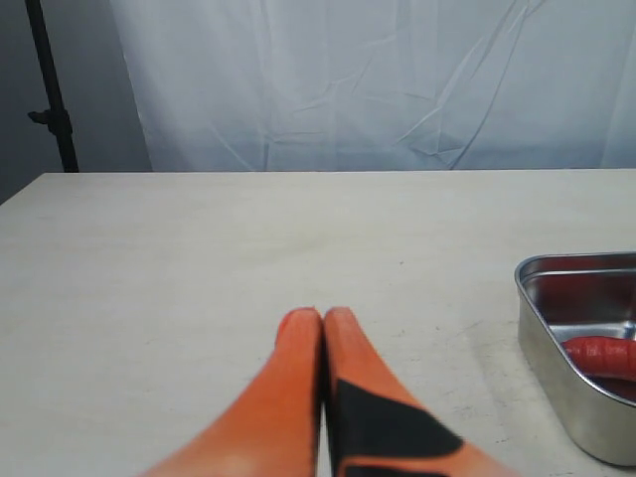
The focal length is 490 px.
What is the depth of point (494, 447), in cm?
31.2
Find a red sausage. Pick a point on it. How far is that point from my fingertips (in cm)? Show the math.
Where the fingertips would meet: at (323, 346), depth ≈ 12.0 cm
Red sausage: at (601, 357), depth ≈ 34.6 cm
Ahead = object depth - fingertip depth = 34.6 - 12.0 = 22.6 cm
Right of the fingertips ≈ 19.8 cm
Down from the fingertips ≈ 6.7 cm
Distance = √(ahead² + right² + down²) = √(22.6² + 19.8² + 6.7²) = 30.8 cm
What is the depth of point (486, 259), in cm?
49.5
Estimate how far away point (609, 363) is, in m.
0.34
